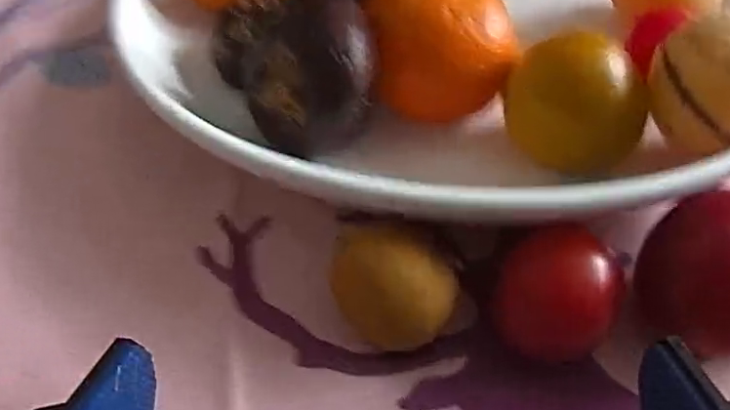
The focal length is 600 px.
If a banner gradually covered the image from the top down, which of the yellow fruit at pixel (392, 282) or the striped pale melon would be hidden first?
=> the striped pale melon
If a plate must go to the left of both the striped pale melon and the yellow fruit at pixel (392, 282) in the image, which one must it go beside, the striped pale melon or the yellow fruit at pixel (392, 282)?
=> the yellow fruit
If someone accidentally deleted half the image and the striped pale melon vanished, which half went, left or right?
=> right
